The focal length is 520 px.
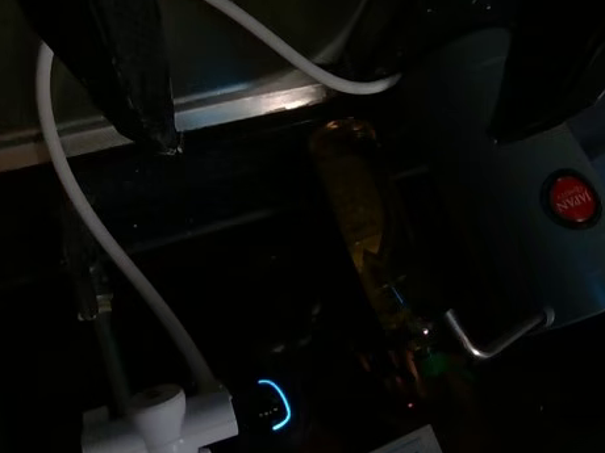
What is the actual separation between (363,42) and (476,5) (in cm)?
9.1

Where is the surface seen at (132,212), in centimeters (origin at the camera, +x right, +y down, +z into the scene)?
(-17.2, -1.5, 51.8)

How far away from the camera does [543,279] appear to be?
1.284ft

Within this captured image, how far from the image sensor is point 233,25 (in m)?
0.46

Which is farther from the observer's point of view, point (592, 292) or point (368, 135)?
point (368, 135)

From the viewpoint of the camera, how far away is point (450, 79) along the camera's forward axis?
0.43 m

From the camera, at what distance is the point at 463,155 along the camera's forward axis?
1.398 feet

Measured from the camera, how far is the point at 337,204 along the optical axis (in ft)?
1.71

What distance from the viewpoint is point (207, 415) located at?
0.29 metres

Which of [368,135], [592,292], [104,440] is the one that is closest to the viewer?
[104,440]

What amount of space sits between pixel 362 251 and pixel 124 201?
0.785 feet

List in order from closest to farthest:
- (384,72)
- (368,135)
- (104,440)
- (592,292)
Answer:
1. (104,440)
2. (592,292)
3. (384,72)
4. (368,135)

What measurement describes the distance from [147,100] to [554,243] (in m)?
0.37

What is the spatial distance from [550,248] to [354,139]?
0.23 meters

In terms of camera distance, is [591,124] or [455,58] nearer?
[455,58]

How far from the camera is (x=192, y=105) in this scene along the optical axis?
45.1 cm

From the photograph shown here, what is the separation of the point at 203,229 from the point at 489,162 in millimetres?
289

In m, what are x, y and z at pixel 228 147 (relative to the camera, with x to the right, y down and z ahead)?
(-0.074, -0.078, 0.511)

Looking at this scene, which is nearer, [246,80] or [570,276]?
[570,276]

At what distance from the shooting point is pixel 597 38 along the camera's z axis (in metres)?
0.07

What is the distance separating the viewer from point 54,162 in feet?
1.35

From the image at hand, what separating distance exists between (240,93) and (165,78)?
0.38m

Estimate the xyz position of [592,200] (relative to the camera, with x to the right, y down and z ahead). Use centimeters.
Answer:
(22.0, -2.0, 39.9)
